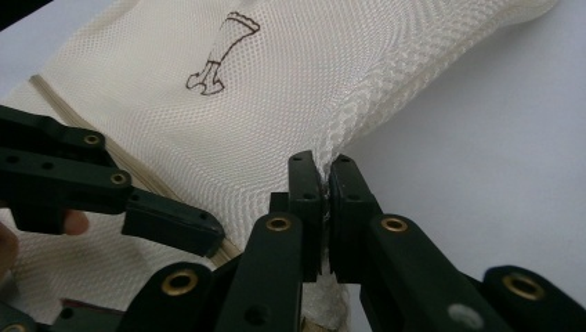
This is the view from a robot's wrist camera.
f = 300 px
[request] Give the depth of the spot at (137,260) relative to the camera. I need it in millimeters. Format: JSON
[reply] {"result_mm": 151}
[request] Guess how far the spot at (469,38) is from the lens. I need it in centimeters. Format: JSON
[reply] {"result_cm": 13.2}
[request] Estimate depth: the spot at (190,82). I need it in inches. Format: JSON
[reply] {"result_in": 9.5}
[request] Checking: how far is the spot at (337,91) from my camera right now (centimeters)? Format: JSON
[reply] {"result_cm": 18.2}
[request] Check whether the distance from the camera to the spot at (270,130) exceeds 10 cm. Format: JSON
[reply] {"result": true}
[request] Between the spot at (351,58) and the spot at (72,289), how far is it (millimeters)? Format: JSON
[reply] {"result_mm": 200}
